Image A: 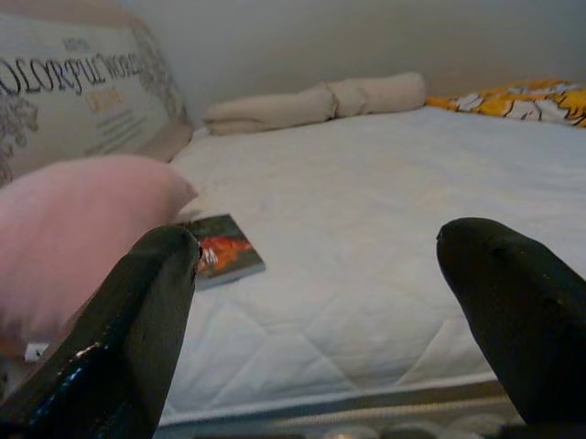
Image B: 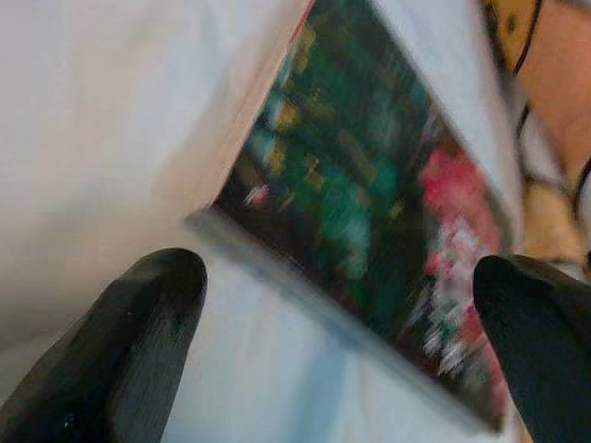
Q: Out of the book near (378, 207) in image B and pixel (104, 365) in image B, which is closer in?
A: Pixel (104, 365) in image B
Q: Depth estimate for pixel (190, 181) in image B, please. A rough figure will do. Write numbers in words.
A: One hundred eighteen millimetres
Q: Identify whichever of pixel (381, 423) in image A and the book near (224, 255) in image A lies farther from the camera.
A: The book near (224, 255) in image A
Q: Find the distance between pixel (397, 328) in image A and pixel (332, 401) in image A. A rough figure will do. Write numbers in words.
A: One hundred three millimetres
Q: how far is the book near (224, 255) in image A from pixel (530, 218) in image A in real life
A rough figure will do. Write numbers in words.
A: Four hundred fifty-four millimetres
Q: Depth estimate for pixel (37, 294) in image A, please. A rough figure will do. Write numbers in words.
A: Three hundred thirty-nine millimetres
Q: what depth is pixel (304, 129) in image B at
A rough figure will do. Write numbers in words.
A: One hundred forty-four millimetres
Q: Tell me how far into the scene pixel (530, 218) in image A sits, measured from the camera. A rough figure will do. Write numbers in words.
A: Five hundred forty-nine millimetres
